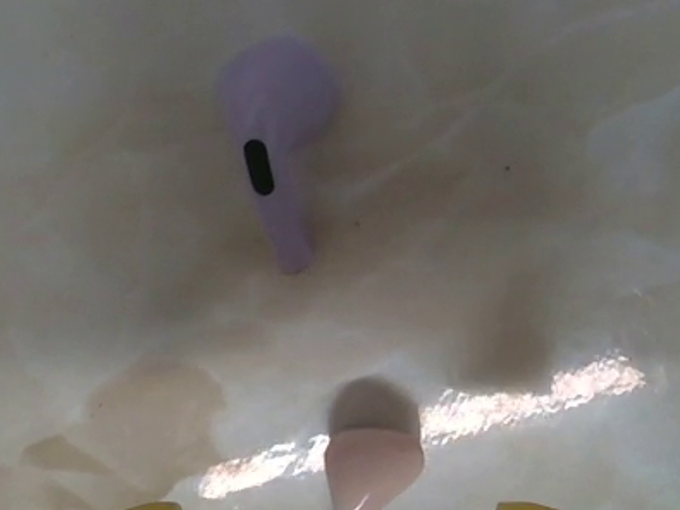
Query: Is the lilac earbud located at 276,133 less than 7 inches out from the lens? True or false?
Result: true
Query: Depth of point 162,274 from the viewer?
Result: It's roughly 4.3 inches from the lens.
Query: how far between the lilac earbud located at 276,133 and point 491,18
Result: It comes to 1.4 inches.
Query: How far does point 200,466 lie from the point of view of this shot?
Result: Somewhere near 4.8 inches.
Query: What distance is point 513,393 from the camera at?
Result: Point 513,393 sits about 4.5 inches away.
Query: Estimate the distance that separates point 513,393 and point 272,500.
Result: Estimated: 1.9 inches.
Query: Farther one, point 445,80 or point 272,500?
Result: My answer is point 272,500.
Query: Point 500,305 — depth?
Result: About 4.3 inches from the camera.
